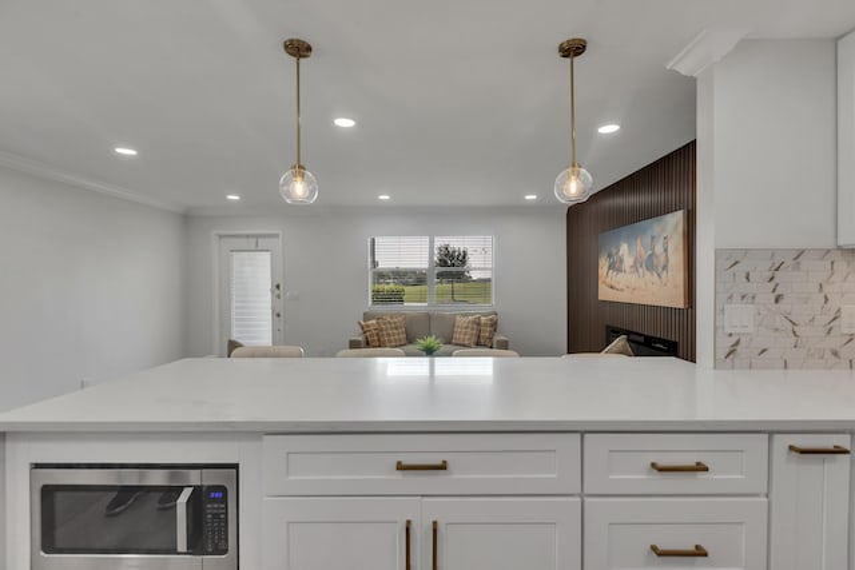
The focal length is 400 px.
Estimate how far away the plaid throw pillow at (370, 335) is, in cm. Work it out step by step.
Edge pixels: (367, 320), (373, 347)
True span ≈ 36.7 cm
Apparent span = √((373 - 367)² + (347 - 320)²) = 28 px
Distance = focal length × true span / apparent span = 400 × 36.7 / 28 = 524.3 cm
